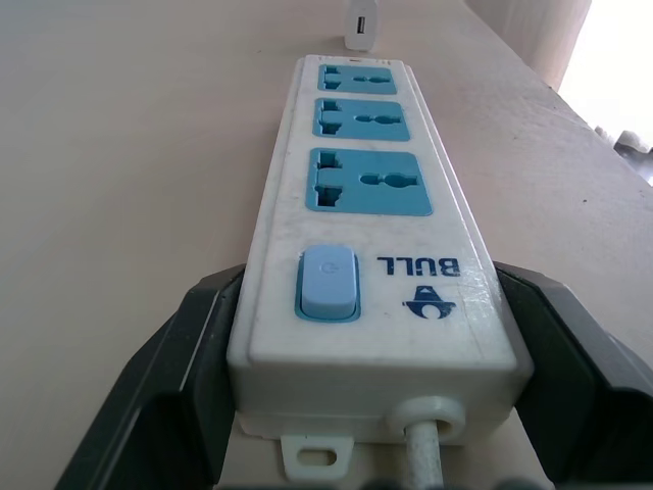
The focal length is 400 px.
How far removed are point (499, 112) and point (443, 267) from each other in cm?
18.8

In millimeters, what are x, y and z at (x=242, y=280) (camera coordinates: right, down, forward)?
(-18, 7, 88)

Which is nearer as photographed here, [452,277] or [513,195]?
[452,277]

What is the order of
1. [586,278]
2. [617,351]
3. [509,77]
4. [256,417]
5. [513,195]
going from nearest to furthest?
[617,351] → [256,417] → [586,278] → [513,195] → [509,77]

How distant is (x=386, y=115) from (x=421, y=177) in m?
0.042

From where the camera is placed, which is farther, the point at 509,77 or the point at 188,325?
the point at 509,77

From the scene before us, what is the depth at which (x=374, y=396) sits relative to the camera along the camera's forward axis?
7.7 cm

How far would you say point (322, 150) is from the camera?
0.125 m

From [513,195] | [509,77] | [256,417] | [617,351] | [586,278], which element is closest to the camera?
[617,351]

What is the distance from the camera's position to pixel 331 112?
0.483 ft

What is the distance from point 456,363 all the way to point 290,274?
0.121 ft

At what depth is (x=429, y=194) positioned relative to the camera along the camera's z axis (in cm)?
11.0

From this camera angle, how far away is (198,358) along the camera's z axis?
0.063 metres

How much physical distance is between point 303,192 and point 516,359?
65 mm

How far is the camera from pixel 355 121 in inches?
5.61

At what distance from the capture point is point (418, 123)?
144mm

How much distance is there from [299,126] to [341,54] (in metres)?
0.190

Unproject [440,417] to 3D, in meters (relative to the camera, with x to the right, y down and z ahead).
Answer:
(0.022, 0.033, 0.077)

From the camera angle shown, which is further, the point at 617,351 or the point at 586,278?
the point at 586,278

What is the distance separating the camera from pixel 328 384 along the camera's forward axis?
0.074 metres

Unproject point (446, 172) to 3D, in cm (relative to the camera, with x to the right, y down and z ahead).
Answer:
(3.6, -2.3, 12.1)

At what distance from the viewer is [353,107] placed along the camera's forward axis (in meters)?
0.151

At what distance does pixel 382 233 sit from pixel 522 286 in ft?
0.107
